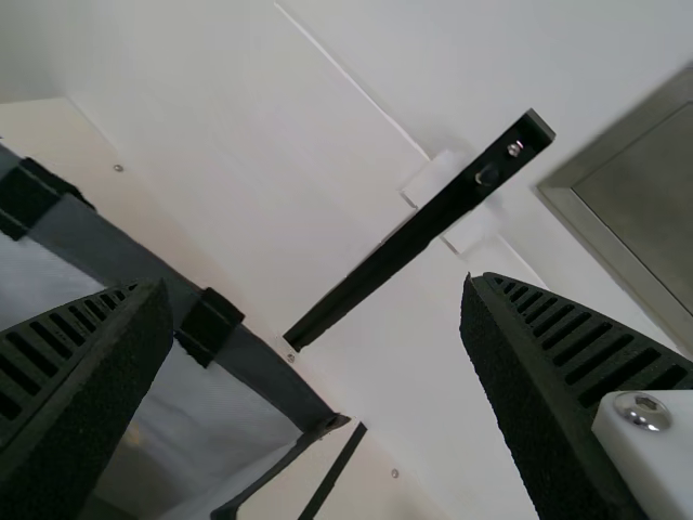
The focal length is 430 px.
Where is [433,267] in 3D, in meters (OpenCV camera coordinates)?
(0.107, 0.009, 0.529)

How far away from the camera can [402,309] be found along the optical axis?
0.582m

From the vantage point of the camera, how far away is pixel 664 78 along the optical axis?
1.569 ft

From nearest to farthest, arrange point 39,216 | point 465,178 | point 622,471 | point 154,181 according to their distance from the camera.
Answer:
point 622,471 → point 39,216 → point 465,178 → point 154,181

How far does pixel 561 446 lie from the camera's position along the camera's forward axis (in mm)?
65

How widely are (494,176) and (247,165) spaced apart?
345mm

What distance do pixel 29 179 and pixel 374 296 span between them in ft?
1.462

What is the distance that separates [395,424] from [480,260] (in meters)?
0.334

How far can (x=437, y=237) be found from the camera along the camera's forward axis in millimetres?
507

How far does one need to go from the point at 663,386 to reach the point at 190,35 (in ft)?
2.131

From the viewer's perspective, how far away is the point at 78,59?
68.6cm

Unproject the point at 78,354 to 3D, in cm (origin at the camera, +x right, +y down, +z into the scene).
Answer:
(-5.1, 1.8, 8.0)

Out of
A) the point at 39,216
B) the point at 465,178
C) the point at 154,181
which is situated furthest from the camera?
the point at 154,181

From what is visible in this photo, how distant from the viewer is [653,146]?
49.6 centimetres

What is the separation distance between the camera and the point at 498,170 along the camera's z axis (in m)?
0.434

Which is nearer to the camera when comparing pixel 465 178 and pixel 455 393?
pixel 465 178

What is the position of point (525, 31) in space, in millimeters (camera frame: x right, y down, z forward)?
(221, -282, 522)

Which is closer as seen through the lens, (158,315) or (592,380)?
(592,380)

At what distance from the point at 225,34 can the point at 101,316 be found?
54.7cm

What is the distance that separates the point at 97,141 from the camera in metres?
0.727

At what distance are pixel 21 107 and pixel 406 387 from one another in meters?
0.751

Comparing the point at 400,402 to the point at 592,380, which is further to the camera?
the point at 400,402

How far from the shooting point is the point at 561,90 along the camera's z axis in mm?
530
